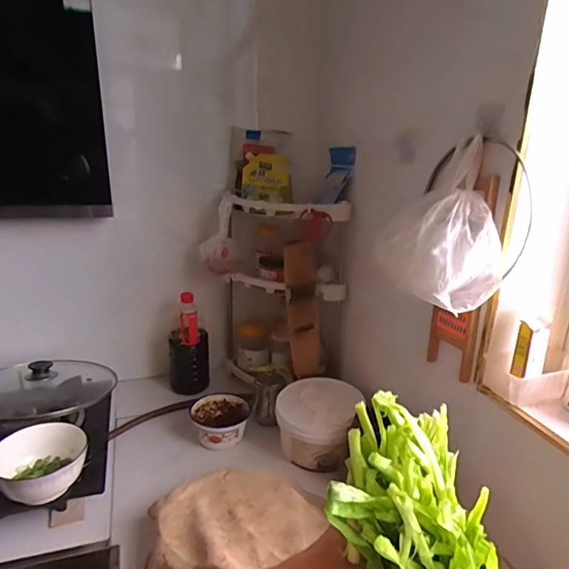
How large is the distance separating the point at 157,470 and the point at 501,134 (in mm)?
973

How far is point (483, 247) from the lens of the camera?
2.108 ft

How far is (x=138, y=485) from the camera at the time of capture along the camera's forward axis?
3.205 feet

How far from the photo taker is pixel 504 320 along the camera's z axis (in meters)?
0.730

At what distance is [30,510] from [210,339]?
2.103 ft

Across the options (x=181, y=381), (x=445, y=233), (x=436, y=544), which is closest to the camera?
(x=436, y=544)

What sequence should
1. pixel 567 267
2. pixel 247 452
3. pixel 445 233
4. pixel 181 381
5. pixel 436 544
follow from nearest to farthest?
pixel 436 544 < pixel 445 233 < pixel 567 267 < pixel 247 452 < pixel 181 381

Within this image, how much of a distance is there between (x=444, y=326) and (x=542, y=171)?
0.977 feet

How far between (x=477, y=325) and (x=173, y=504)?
0.609 m

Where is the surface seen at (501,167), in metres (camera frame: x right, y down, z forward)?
(0.333, -0.179, 0.694)

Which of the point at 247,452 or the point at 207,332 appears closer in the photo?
the point at 247,452

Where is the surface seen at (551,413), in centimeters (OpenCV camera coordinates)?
(39.9, 19.3, 67.6)

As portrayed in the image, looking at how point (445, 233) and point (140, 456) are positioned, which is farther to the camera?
point (140, 456)

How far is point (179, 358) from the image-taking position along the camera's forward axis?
1249 mm

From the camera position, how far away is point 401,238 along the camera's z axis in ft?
2.461

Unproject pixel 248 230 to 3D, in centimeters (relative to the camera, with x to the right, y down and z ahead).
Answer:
(-10.2, -15.4, 128.3)

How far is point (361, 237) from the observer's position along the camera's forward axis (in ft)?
3.599

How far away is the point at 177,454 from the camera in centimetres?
111.7

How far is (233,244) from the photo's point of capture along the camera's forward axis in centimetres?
127.7

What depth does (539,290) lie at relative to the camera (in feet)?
2.407

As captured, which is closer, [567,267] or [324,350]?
[567,267]

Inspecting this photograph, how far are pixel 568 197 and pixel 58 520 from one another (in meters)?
1.058

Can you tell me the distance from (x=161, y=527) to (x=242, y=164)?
89.3cm
